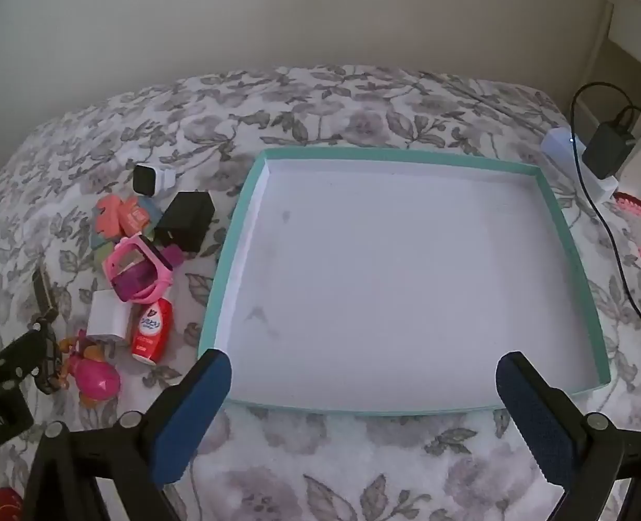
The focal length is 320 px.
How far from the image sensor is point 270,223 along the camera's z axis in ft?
0.94

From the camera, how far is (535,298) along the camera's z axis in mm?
222

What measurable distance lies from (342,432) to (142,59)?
73.9 centimetres

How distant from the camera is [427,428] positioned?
0.18 meters

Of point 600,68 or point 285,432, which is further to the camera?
point 600,68

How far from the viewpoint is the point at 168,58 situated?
50.7 cm

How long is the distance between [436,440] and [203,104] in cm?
52.0

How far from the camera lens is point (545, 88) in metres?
0.45

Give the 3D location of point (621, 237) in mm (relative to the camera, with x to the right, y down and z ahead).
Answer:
(346, -27, 248)

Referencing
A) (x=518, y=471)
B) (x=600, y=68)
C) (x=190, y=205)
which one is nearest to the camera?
(x=518, y=471)

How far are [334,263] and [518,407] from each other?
195 mm

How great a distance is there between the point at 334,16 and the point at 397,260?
1.516 ft

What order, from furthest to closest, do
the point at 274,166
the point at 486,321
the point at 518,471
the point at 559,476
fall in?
the point at 274,166, the point at 486,321, the point at 518,471, the point at 559,476

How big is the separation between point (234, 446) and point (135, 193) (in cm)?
30.3

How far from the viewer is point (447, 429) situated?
0.18 meters

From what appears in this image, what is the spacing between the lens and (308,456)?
0.18 m

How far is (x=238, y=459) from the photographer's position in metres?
0.18

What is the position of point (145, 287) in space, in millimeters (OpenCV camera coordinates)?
(-137, 21, 222)

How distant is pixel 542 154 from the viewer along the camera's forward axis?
0.33 meters

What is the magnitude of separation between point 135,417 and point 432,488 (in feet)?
0.61

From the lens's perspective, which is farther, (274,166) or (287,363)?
(274,166)

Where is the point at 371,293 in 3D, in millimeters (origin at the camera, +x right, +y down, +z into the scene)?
(39, 25, 241)

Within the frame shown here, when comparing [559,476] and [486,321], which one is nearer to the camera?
[559,476]
